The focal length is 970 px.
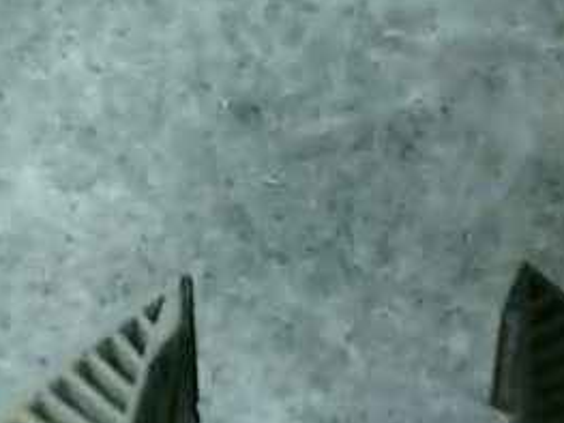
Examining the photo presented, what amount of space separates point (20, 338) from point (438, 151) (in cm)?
6.6

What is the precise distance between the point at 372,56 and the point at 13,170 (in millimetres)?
52

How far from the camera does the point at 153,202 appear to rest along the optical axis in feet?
0.450

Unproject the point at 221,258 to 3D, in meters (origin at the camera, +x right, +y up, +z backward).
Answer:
(-0.009, -0.007, -0.139)

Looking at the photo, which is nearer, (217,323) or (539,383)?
(539,383)

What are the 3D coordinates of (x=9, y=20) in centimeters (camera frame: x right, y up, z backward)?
(-3.7, 2.6, -13.1)

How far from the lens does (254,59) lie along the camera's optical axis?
0.439 feet

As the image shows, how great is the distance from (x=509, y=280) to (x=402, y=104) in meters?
0.030

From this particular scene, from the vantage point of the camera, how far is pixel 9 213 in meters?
0.137

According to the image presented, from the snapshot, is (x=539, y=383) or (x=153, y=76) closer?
(x=539, y=383)

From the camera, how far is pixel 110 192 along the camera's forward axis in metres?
0.137

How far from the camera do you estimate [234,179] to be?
13.7cm

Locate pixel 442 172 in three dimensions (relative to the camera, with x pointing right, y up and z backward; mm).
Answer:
(23, 6, -138)

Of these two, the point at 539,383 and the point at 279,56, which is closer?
the point at 539,383

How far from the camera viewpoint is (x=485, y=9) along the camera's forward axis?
0.134m

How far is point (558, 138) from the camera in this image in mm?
137

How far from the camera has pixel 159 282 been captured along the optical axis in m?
0.139

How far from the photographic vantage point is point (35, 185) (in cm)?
13.6

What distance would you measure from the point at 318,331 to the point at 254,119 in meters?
0.032

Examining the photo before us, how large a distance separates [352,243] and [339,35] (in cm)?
3.0
